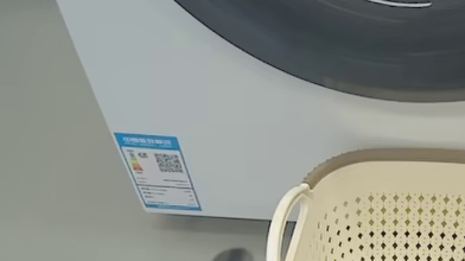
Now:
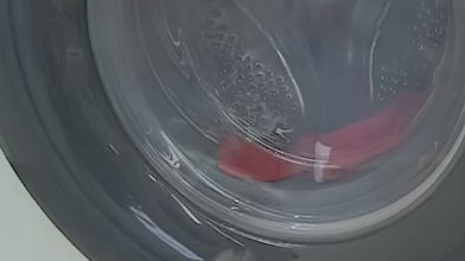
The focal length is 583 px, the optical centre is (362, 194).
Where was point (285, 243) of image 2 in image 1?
out of view
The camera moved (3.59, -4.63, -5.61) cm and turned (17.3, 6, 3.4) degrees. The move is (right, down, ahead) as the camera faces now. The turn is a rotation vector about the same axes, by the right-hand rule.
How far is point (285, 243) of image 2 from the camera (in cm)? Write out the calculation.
Match in image 1: out of view, so can't triangulate
Depth ≈ 47.5 cm
